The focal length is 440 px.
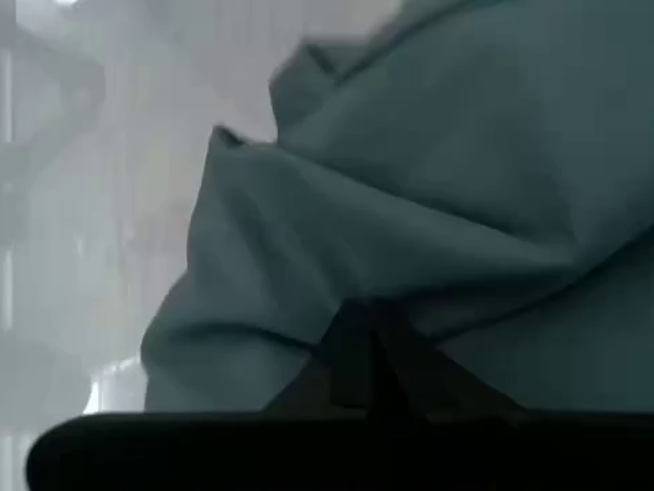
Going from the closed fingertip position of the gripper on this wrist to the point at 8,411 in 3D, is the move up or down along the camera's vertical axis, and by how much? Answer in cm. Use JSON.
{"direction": "down", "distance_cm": 5.6}

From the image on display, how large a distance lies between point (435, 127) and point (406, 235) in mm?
38

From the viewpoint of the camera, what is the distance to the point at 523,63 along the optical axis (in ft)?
0.407

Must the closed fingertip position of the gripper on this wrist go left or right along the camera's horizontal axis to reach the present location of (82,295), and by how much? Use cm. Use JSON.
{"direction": "left", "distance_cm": 12.3}

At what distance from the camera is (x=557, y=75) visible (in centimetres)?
12.3

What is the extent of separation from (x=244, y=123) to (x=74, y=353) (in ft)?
0.417

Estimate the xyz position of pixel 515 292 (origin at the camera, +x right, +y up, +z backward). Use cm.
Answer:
(4.8, -1.2, -11.2)

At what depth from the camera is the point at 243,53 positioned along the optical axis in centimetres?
20.5

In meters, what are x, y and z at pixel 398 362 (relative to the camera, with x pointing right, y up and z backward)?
(0.012, -0.019, -0.073)

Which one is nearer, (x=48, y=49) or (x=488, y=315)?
(x=488, y=315)

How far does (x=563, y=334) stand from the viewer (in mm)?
114

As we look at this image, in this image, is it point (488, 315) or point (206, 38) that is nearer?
point (488, 315)

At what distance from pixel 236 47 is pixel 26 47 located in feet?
0.541

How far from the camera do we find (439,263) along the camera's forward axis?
107mm

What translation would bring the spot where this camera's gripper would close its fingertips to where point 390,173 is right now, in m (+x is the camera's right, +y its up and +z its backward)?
(0.008, 0.039, -0.016)

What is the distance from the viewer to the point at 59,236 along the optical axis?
21.7cm

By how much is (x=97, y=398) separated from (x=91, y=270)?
0.191 feet

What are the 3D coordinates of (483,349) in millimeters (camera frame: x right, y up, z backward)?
(41, -27, -115)

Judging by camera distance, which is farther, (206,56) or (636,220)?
(206,56)

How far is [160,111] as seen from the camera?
0.216 m

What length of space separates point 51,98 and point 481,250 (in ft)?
0.850

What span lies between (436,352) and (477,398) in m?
0.016

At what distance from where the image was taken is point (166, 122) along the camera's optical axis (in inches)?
8.33

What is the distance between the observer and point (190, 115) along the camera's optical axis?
20.7 centimetres

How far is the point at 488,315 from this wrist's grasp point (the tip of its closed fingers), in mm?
32
